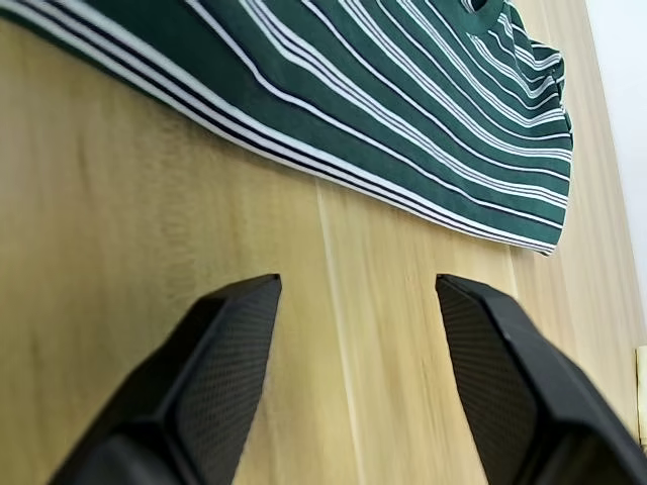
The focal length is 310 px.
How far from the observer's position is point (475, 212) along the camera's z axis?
21.2cm

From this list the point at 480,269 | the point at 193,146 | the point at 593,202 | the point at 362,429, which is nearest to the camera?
the point at 193,146

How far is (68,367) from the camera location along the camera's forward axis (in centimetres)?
8.5

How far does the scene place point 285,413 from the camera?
4.84 inches

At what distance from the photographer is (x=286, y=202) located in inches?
5.19

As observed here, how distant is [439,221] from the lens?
7.50 inches

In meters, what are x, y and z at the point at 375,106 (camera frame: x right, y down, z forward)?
(0.025, -0.078, 0.156)

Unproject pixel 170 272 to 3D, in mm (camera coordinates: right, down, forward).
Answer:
(-52, 4, 103)

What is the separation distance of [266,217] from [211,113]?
0.138ft

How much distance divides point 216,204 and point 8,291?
0.203ft

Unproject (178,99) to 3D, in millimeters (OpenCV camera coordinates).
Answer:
(-51, -55, 106)

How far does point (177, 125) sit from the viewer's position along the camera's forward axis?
0.108m

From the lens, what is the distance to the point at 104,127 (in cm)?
9.6

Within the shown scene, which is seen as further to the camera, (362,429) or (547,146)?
(547,146)

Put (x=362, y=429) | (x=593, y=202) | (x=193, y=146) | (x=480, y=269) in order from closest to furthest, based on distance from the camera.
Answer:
(x=193, y=146) → (x=362, y=429) → (x=480, y=269) → (x=593, y=202)

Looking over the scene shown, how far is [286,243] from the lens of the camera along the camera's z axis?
0.429 ft

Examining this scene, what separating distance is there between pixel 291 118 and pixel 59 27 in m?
0.075

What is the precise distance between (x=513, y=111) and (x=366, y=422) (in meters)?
0.270

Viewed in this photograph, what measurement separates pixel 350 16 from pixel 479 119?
0.130 metres

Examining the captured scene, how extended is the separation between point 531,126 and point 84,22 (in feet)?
1.043

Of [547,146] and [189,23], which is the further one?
[547,146]

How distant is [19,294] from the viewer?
0.080 m

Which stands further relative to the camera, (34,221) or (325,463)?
(325,463)
